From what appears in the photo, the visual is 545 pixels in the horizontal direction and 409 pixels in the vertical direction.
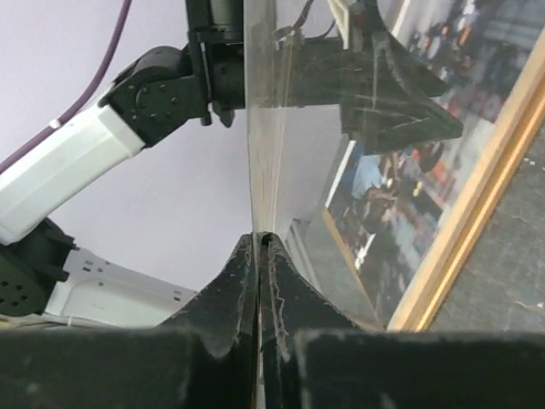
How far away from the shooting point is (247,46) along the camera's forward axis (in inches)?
14.79

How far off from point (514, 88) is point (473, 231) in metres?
0.12

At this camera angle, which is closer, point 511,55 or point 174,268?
point 511,55

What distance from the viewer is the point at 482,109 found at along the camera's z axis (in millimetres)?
415

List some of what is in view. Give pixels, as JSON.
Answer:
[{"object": "pane", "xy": [263, 88]}]

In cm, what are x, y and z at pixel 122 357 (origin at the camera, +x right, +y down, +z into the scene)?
(-1.0, 1.0, 3.3)

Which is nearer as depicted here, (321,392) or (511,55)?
(321,392)

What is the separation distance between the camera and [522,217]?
35.4cm

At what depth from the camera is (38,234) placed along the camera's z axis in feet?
1.60

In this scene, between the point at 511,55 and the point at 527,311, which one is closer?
the point at 527,311

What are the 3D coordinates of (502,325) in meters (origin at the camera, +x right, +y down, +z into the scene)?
(0.167, 0.087, 0.350)

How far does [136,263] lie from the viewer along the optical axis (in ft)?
2.94

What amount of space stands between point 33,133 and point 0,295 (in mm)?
374

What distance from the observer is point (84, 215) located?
84.1 cm

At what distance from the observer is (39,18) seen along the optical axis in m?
0.69

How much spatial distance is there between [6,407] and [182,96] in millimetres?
373

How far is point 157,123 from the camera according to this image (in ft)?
1.30

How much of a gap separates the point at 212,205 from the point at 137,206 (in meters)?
0.13
